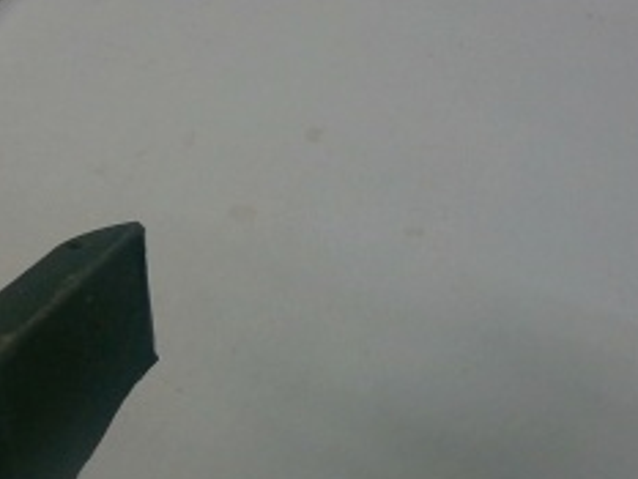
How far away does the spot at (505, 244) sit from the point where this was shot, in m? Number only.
0.184
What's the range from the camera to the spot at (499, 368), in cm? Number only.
16.0
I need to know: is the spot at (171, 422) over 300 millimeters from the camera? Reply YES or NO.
NO.
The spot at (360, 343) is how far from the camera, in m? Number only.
0.170
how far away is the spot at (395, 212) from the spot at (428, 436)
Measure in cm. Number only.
7.4
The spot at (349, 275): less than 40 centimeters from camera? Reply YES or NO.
YES.
